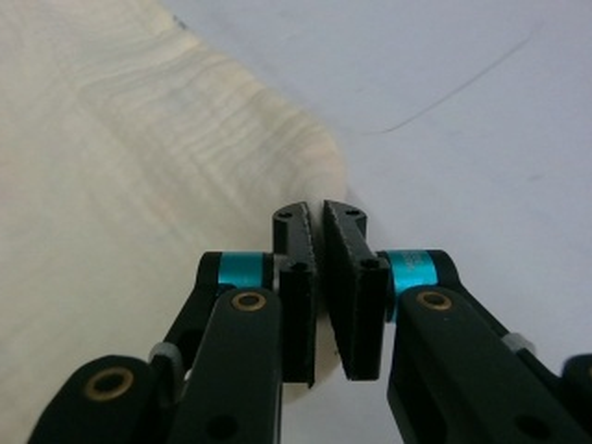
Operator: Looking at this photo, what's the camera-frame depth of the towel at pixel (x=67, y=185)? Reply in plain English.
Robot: Measured from the camera, the towel at pixel (x=67, y=185) is 6.7 inches away.
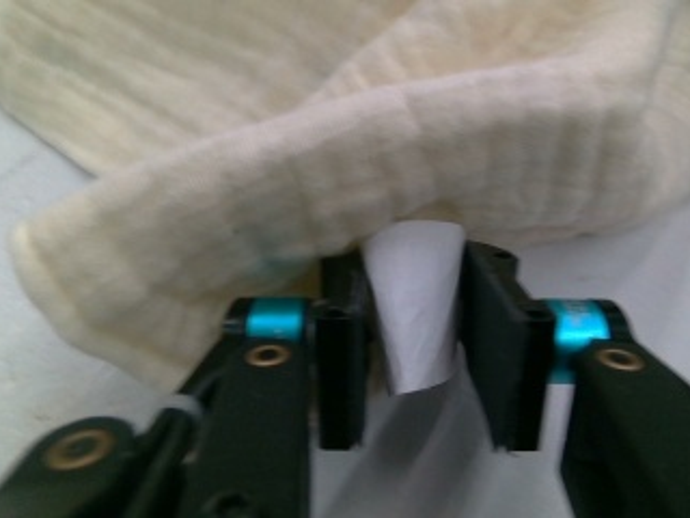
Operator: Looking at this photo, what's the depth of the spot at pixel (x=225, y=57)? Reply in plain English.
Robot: Measured from the camera, the spot at pixel (x=225, y=57) is 4.9 inches away.
